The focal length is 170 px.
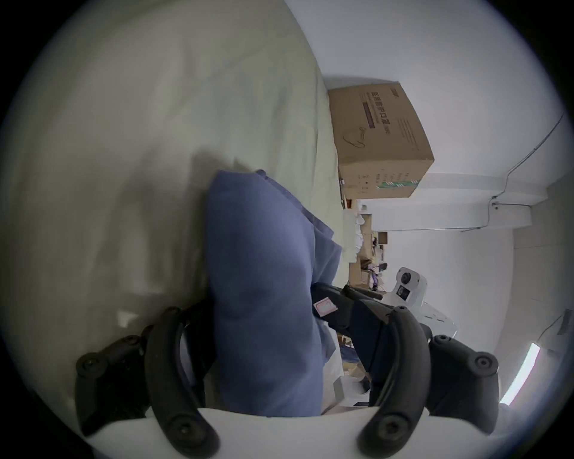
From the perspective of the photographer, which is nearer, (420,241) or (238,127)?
(238,127)

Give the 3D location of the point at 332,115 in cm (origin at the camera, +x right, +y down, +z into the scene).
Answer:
(25.5, -64.7, 79.3)

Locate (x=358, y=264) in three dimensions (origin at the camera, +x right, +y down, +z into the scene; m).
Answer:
(0.738, 0.348, 1.631)

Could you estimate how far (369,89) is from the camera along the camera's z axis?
28.35 inches

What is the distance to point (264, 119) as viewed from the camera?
0.466 ft

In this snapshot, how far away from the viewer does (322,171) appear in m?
0.381

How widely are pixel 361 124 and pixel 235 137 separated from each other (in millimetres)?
887

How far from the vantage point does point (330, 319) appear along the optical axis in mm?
164

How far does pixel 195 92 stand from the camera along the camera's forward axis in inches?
2.71

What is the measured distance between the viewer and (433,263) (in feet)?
8.523

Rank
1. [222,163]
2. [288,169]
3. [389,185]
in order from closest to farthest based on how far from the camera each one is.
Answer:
[222,163] → [288,169] → [389,185]

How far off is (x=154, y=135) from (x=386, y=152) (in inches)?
33.84

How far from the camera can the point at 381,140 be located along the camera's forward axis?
66.8 centimetres

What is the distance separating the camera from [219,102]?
8.8 centimetres

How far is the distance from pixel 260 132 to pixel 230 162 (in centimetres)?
5.7

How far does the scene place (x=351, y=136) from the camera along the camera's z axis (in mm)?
733

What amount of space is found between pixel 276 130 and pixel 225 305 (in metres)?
0.173

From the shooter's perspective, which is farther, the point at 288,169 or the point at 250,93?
the point at 288,169

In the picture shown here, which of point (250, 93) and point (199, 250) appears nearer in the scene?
point (199, 250)

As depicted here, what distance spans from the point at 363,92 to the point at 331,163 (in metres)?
0.697

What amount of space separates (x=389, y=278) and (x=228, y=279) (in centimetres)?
372.4

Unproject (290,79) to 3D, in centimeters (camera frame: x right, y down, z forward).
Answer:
(0.6, -25.5, 21.4)

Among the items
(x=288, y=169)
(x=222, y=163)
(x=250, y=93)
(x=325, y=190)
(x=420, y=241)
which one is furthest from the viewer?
(x=420, y=241)
